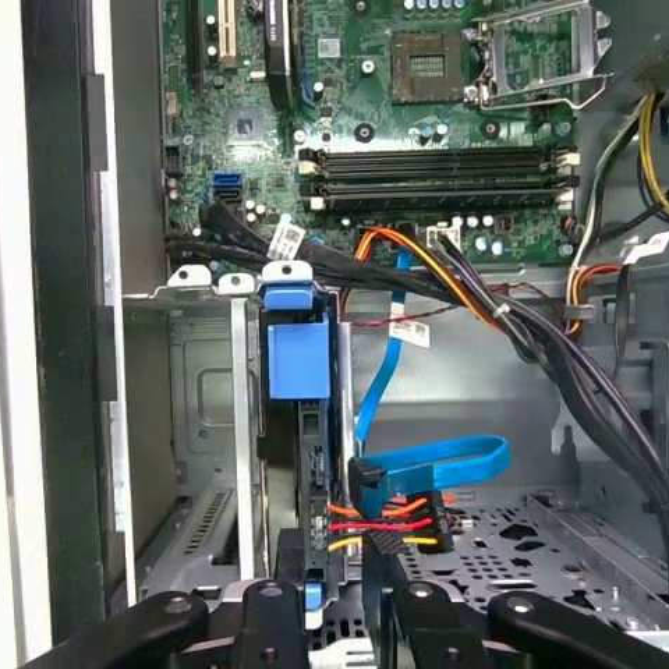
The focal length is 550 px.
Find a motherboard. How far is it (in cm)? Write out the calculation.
Location: (329, 117)
Endpoints: (165, 132), (573, 132)
Apparent span = 573 − 165 = 408 px
True span ≈ 24.5 cm
Distance = focal length × true span / apparent span = 550 × 24.5 / 408 = 33.0 cm
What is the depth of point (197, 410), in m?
0.351
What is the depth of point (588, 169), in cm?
33.7
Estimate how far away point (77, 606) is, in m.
0.182
